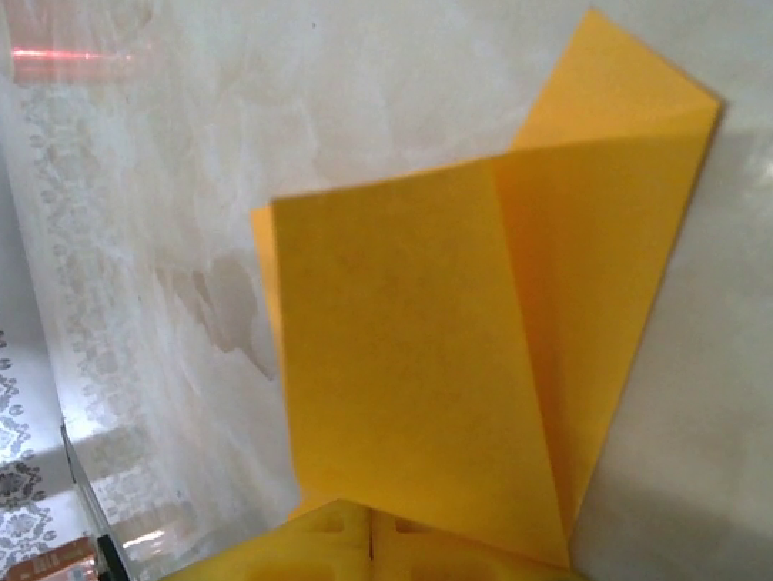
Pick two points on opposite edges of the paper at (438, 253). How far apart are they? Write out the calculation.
Actual size ≈ 4.4 cm
Edge pixels: (283, 201), (644, 322)
Size in the image = √((644 − 283)² + (322 − 201)²) = 381 px
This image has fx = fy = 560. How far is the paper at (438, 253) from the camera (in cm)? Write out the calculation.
Depth = focal length × actual size ÷ size in the image = 560 × 4.4 ÷ 381 = 6.5 cm
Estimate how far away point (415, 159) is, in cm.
7.4
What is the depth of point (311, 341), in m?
0.073
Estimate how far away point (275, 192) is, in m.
0.106
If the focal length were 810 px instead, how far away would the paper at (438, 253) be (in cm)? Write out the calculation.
Depth = focal length × actual size ÷ size in the image = 810 × 4.4 ÷ 381 = 9.4 cm
